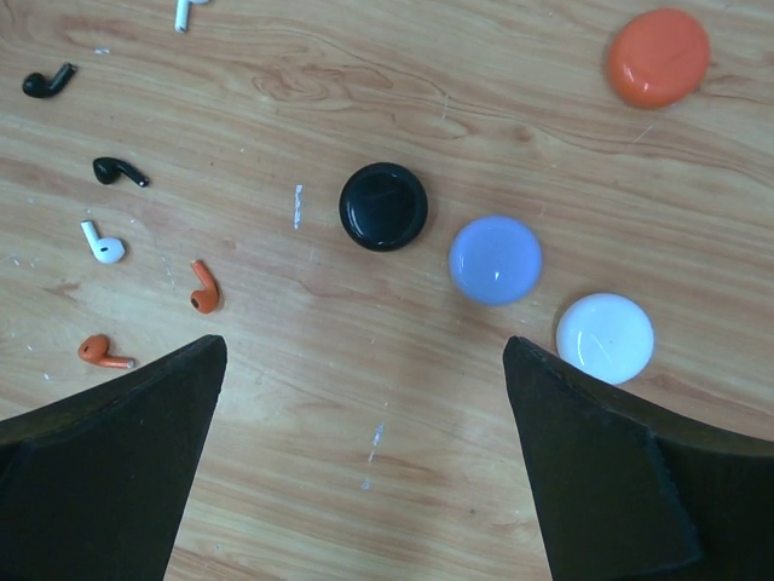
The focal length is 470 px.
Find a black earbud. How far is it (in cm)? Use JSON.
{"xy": [109, 168], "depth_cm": 27.9}
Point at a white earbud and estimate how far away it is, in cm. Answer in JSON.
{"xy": [109, 251], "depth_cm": 28.0}
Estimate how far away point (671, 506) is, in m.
0.07
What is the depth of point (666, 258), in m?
0.26
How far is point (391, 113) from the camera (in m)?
0.27
